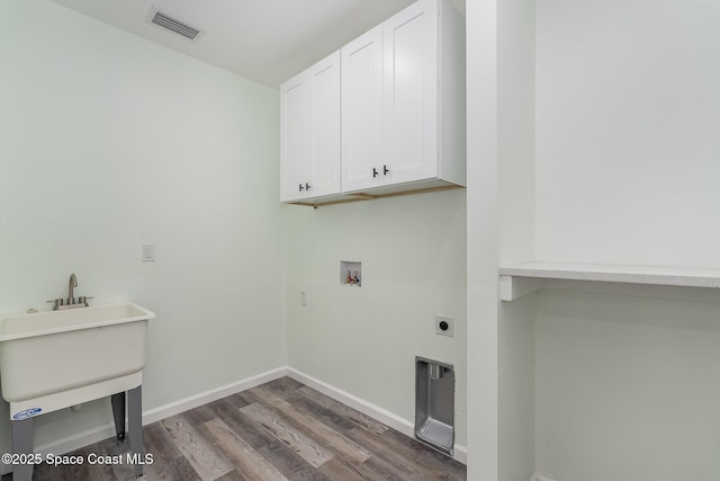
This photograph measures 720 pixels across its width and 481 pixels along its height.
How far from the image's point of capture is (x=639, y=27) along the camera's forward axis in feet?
4.27

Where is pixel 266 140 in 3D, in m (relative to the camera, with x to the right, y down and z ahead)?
(-0.83, -0.89, 2.92)

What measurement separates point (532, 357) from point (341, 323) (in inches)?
54.5

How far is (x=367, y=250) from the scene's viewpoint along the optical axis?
235 centimetres

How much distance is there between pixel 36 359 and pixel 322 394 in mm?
1780

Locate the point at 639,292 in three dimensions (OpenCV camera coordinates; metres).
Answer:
(1.06, 0.20, 1.25)

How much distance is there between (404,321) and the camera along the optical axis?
6.98 ft

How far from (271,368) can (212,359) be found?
1.85 feet

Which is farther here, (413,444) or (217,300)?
(217,300)

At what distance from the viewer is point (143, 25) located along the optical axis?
6.86 ft

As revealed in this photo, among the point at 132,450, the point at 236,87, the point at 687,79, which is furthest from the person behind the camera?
the point at 236,87

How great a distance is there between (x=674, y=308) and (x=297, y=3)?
232cm

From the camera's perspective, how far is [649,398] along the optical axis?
130 centimetres

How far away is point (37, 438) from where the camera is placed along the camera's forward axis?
1.83m

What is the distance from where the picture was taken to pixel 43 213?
1.88 metres

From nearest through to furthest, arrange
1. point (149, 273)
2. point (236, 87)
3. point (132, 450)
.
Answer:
point (132, 450) → point (149, 273) → point (236, 87)

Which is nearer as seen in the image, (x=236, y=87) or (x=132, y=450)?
(x=132, y=450)

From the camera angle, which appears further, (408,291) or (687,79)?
(408,291)

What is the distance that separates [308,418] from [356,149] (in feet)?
6.01

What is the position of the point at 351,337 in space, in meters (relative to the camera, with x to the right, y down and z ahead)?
(-0.06, 0.72, 2.46)

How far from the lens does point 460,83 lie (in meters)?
1.71

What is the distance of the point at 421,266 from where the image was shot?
2039 mm

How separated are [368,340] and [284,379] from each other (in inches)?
43.2
